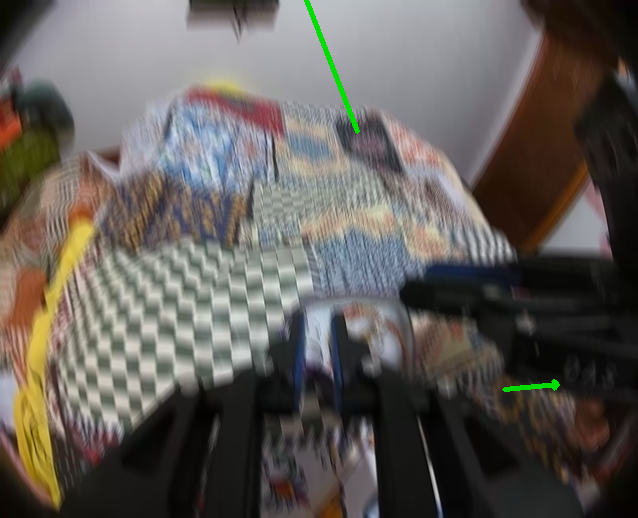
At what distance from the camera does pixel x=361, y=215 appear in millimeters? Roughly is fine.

297mm

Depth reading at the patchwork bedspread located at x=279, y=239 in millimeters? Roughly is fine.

271mm

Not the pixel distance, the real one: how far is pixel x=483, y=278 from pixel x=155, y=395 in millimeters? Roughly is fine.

215mm

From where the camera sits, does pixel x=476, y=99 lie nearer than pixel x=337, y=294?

no

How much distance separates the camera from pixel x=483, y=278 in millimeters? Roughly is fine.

106mm

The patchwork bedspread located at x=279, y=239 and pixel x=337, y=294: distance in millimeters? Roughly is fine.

117mm

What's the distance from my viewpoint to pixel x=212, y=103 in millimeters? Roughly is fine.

383mm

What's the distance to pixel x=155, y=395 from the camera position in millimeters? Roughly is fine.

120mm

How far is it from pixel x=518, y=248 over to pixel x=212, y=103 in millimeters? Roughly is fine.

1975mm

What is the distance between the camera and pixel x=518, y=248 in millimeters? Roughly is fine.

1382mm

